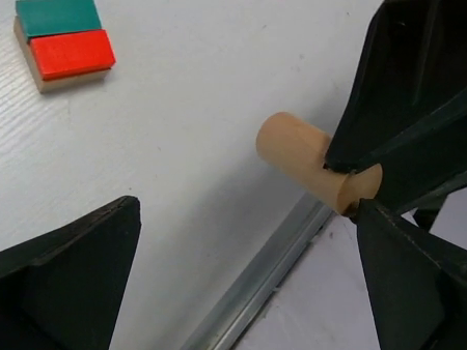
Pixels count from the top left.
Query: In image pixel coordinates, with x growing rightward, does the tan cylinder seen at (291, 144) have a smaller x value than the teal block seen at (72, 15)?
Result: no
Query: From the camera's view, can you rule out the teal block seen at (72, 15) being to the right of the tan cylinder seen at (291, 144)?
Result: yes
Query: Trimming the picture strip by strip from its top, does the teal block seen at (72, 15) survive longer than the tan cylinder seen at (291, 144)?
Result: no
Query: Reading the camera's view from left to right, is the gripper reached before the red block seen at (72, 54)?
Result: no
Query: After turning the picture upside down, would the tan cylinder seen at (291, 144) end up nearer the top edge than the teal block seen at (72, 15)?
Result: yes
